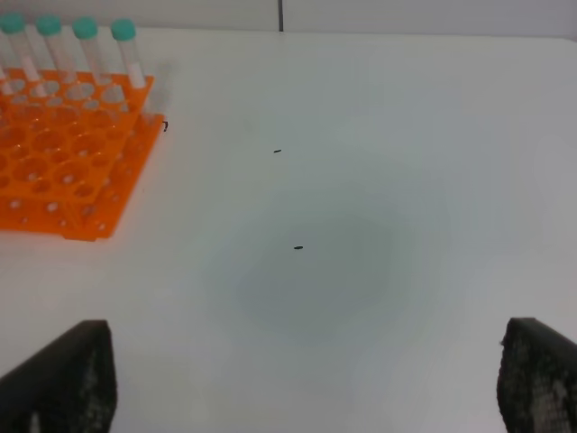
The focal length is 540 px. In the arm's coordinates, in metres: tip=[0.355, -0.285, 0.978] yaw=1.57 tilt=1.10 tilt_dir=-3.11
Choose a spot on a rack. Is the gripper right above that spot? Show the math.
Rack: pixel (63, 162)
Going straight down, the gripper lands: below the image
Error right in the image ≈ -0.201 m
Error up in the image ≈ 0.282 m
Image right, in the arm's axes = (cos(yaw), sin(yaw)) = (cos(1.57), sin(1.57)) = (0.001, 1.000)
Image up, in the arm's axes = (-sin(yaw), cos(yaw)) = (-1.000, 0.001)
Move = error right × image right + error up × image up = -0.201 × (0.001, 1.000) + 0.282 × (-1.000, 0.001) = (-0.282, -0.201) m
New position = tip + move = (0.355, -0.285) + (-0.282, -0.201) = (0.073, -0.486) m
Distance to move = √((-0.282)² + (-0.201)²) = 0.346 m
Lined up (within 0.02 m)? 0.346 ≥ 0.02, so no
